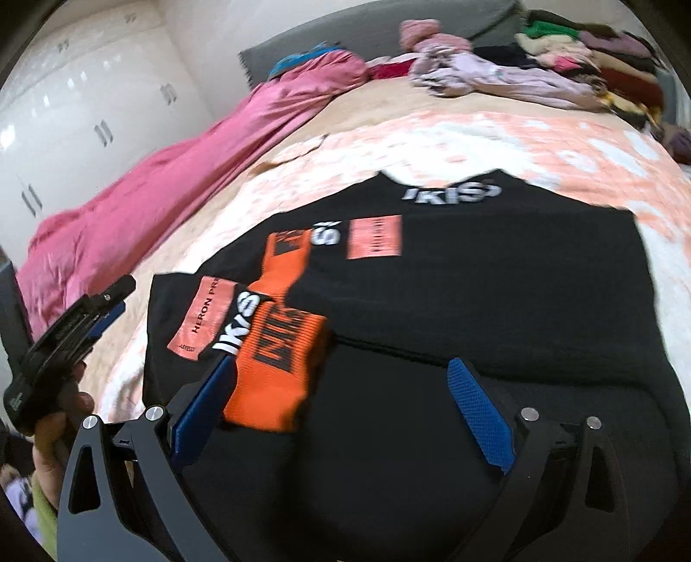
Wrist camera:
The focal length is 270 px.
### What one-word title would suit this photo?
Laundry

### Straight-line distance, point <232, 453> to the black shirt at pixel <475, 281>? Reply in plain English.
My estimate is 7.7 inches.

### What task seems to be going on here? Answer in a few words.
Folding a shirt on a bed

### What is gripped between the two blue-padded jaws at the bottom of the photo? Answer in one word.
Nothing

